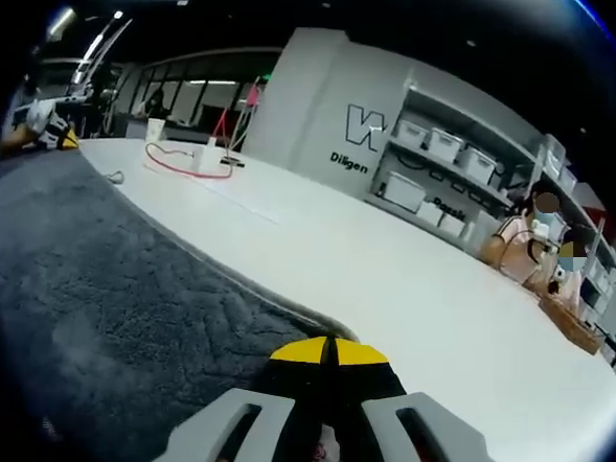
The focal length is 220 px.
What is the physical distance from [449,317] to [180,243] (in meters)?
0.279

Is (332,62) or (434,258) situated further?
(332,62)

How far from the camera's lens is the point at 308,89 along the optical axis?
2.247 meters

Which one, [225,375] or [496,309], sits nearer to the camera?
[225,375]

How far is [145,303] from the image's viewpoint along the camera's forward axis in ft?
0.297

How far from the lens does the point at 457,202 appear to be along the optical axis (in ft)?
6.797

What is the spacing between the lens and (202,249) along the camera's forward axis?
16.7 centimetres

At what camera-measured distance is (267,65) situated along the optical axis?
2.923 meters

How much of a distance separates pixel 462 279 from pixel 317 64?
2.779m

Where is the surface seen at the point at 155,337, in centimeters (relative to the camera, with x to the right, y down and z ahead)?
(-7.3, 4.9, 7.7)

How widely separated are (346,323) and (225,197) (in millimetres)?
258

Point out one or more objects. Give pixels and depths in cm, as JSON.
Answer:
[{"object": "white table", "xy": [415, 280], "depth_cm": 27.1}]

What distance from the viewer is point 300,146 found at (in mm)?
2522

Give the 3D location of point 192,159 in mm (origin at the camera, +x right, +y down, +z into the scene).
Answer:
(-311, -193, 516)

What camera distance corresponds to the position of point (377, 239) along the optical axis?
393 mm

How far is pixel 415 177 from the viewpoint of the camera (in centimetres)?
219.7

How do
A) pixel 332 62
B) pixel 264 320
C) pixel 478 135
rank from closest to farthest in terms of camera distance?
pixel 264 320 → pixel 478 135 → pixel 332 62

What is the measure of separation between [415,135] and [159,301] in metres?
2.151
